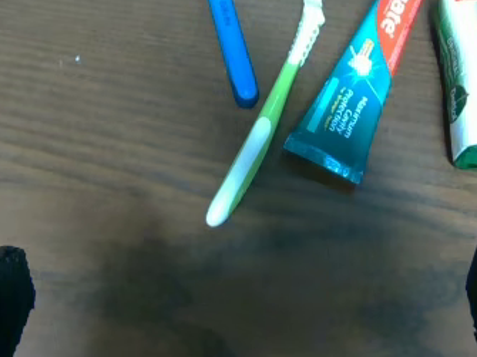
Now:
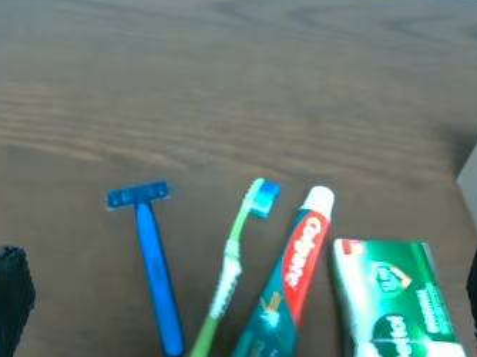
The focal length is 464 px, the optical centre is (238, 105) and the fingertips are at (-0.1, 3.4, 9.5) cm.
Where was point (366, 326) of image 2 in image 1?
out of view
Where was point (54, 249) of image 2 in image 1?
out of view
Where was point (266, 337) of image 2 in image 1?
[356, 85]
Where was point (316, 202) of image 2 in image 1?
out of view
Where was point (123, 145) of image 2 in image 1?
out of view
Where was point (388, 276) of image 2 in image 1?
out of view
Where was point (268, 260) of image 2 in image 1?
[357, 10]
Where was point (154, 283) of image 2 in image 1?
[222, 28]
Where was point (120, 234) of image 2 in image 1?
out of view
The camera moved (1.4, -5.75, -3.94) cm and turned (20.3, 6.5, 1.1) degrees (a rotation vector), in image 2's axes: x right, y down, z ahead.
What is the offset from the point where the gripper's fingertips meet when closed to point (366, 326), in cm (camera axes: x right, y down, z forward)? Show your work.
Same point in image 1: out of view, so can't triangulate
Depth by eye ≈ 22.9 cm
Right of the camera = (x - centre x) * depth / focal length = (366 - 238) * 22.9 / 464 = 6.3 cm
Down from the camera = (y - centre y) * depth / focal length = (326 - 105) * 22.9 / 464 = 10.9 cm
Offset = (right, down, depth) - fingertips = (6.3, 10.9, 22.9) - (-0.1, 3.4, 9.5) = (6.4, 7.5, 13.4) cm
Between the fingers? no
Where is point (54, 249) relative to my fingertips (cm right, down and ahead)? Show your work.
Same point in image 1: out of view, so can't triangulate
Depth by eye ≈ 27.7 cm
Right of the camera = (x - centre x) * depth / focal length = (54 - 238) * 27.7 / 464 = -11.0 cm
Down from the camera = (y - centre y) * depth / focal length = (249 - 105) * 27.7 / 464 = 8.6 cm
Offset = (right, down, depth) - fingertips = (-11.0, 8.6, 27.7) - (-0.1, 3.4, 9.5) = (-10.9, 5.2, 18.2) cm
Between the fingers? no
